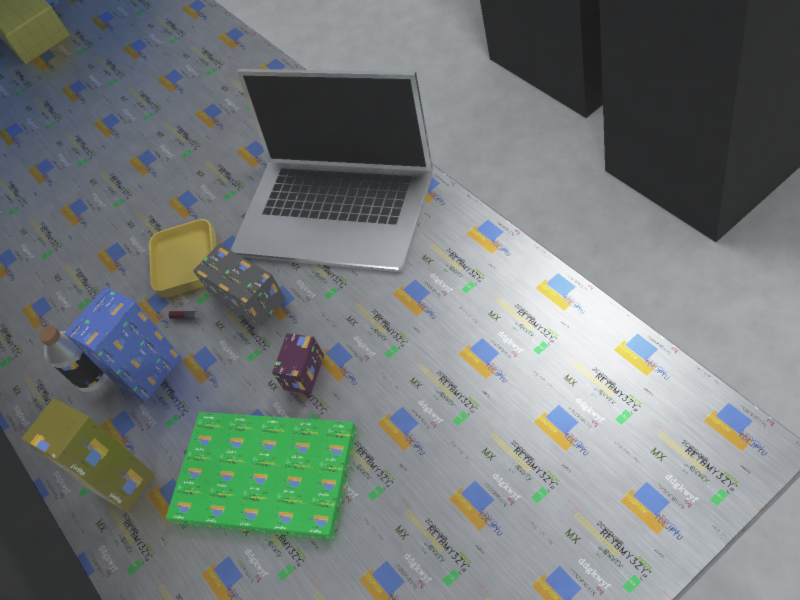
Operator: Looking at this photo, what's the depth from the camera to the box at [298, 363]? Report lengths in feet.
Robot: 4.5 feet.
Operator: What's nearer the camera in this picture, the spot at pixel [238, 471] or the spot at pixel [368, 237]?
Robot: The spot at pixel [238, 471] is closest.
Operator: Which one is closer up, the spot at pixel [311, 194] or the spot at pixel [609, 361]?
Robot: The spot at pixel [609, 361], it seems.
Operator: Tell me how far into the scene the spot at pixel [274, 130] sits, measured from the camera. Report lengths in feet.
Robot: Looks like 5.3 feet.
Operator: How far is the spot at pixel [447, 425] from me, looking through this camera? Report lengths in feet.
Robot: The camera is 4.3 feet from the spot at pixel [447, 425].
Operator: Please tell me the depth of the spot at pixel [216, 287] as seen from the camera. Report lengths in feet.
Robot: 4.8 feet from the camera.
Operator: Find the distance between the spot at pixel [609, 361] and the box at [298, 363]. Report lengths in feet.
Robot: roughly 1.6 feet
